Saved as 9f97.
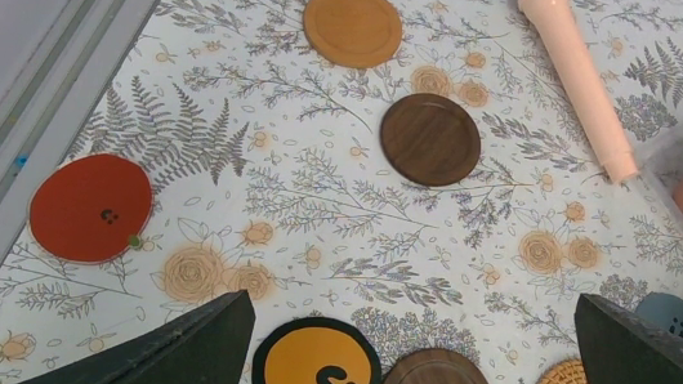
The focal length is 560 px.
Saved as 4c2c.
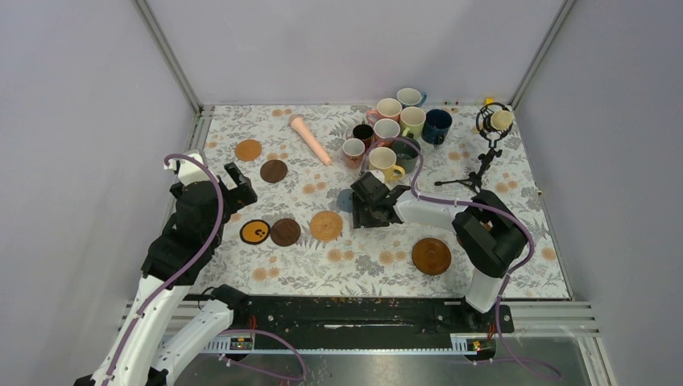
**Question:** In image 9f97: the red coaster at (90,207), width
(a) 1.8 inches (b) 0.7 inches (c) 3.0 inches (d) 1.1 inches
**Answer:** (c) 3.0 inches

